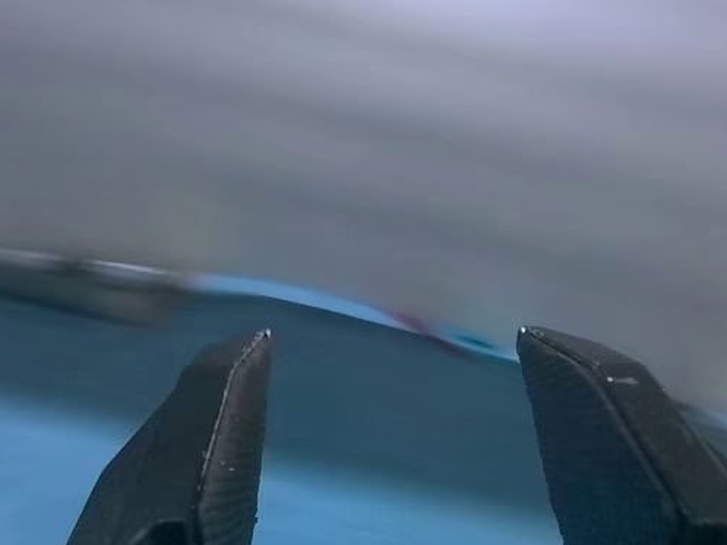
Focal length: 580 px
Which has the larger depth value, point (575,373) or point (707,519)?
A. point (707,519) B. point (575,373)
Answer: B. point (575,373)
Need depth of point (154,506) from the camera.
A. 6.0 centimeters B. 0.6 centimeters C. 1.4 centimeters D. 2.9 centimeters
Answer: A. 6.0 centimeters
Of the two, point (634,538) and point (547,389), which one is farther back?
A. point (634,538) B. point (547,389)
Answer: B. point (547,389)
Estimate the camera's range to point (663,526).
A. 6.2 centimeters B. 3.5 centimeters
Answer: A. 6.2 centimeters
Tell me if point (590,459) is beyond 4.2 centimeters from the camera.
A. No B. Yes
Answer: B. Yes
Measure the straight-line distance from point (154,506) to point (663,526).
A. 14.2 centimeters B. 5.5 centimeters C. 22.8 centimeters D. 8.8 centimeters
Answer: B. 5.5 centimeters
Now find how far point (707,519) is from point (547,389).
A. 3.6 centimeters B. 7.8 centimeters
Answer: A. 3.6 centimeters
